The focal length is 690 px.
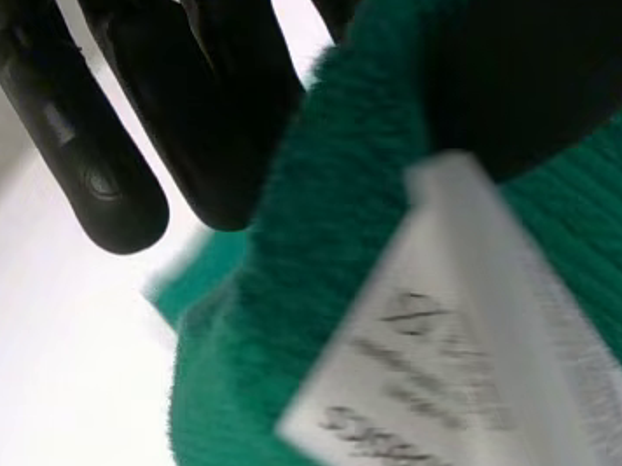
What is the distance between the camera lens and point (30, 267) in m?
0.501

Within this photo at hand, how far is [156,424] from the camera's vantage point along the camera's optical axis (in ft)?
1.003

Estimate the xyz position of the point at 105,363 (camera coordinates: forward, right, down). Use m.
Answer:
(0.356, -0.107, 0.069)

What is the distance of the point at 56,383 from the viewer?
38.1 centimetres

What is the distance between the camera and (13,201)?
63.4 centimetres

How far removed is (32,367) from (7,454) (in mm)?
56

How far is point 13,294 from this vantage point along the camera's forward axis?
0.500 meters

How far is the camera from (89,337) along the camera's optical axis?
382 mm

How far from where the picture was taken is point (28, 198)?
1.966 feet

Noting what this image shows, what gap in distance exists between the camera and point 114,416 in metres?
0.328

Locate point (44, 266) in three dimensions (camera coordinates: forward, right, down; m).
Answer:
(0.483, -0.189, 0.024)

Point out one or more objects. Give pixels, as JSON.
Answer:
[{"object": "white care label", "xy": [474, 372]}]
